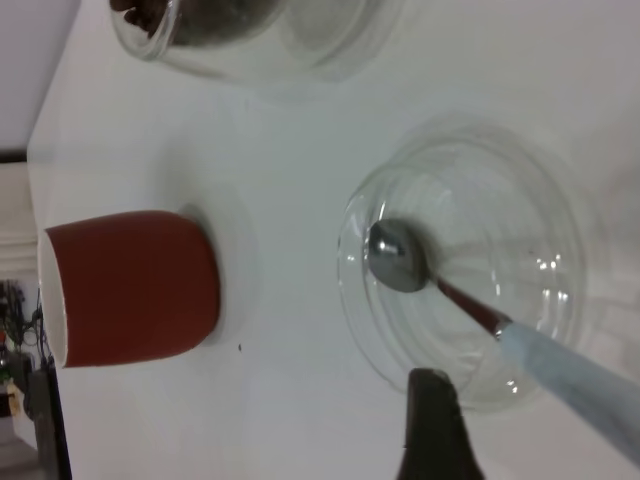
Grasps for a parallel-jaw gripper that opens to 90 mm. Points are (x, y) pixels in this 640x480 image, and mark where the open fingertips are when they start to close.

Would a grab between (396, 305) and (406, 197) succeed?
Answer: Yes

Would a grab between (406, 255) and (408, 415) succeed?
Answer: No

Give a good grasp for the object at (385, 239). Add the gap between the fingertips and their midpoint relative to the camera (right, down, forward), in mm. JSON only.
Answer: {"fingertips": [[395, 187], [417, 323]], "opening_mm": 50, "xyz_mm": [33, 3, 218]}

